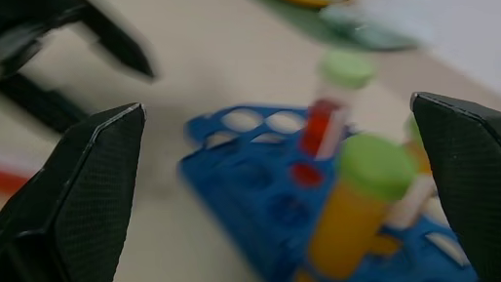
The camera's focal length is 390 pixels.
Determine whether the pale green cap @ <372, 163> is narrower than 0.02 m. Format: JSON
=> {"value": false}
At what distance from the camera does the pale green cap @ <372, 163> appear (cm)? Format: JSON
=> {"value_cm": 16.5}
